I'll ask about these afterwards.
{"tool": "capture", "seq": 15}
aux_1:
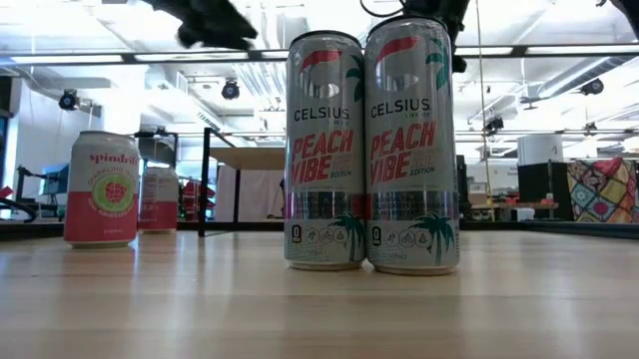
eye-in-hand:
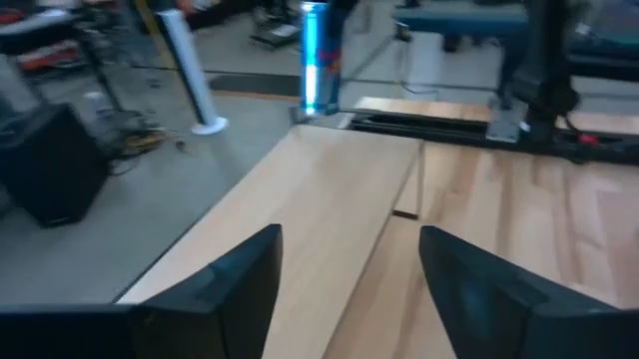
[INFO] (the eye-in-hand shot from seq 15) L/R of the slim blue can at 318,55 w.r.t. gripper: Left
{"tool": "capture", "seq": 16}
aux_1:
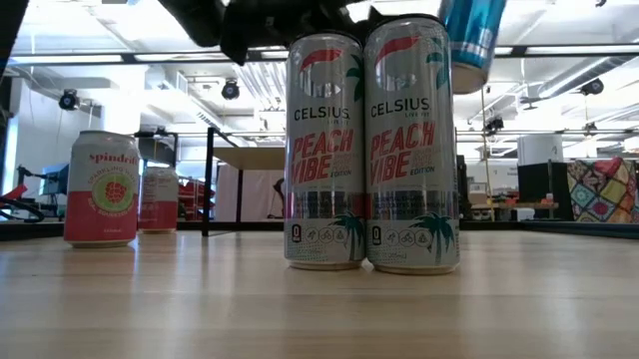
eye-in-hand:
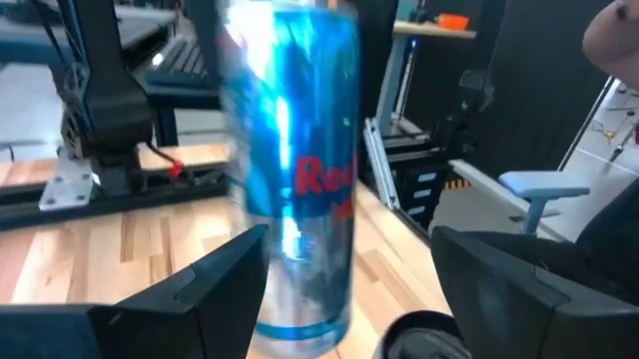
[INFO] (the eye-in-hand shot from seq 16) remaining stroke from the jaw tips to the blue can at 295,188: 1.0 centimeters
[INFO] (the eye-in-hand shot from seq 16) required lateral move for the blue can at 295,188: Left
